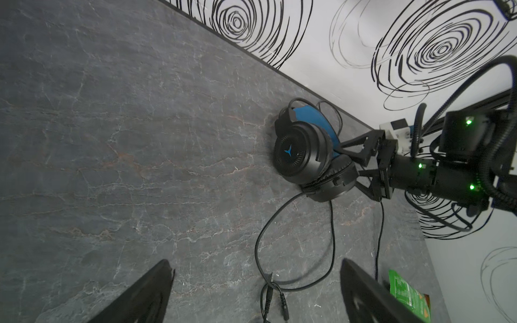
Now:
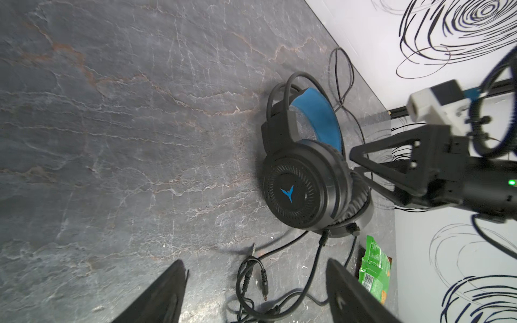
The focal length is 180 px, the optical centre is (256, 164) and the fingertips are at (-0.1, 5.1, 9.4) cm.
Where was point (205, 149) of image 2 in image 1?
[213, 203]
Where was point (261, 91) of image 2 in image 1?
[254, 151]
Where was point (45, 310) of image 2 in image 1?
out of view
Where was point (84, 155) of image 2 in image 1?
[131, 219]
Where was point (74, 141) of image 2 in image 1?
[126, 210]
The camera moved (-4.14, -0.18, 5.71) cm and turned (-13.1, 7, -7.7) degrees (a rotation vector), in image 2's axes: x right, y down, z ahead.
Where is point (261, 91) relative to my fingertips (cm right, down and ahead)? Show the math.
Same point in image 1: (254, 151)
Lens distortion: small
Without the rotation = (254, 151) rotated by (13.1, -7, 7.7) degrees = (236, 106)
Disparity in x = 236 - 261 = -25 px
Pixels from centre = 236 - 256 = -20 px
Depth = (focal length · move right - pixels from centre · move ahead) / disparity = (180 · (-4.14) - (-20) · 5.71) / (-25) = (-745.2 - (-114.2)) / (-25) = -631 / (-25) = 25.2 cm
Right of the camera ≈ 0.7 cm
Down from the camera ≈ -9.5 cm
Offset = (right, down, depth) - fingertips = (0.7, -9.5, 25.2) - (-0.1, 5.1, 9.4) = (0.8, -14.6, 15.8) cm
Between the fingers? no
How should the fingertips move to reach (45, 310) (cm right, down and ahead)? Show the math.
Same point in image 1: out of view, so can't triangulate
Depth by eye ≈ 11.4 cm
Right of the camera ≈ -13.4 cm
Down from the camera ≈ 8.7 cm
Offset = (right, down, depth) - fingertips = (-13.4, 8.7, 11.4) - (-0.1, 5.1, 9.4) = (-13.3, 3.6, 2.0) cm
Between the fingers? no
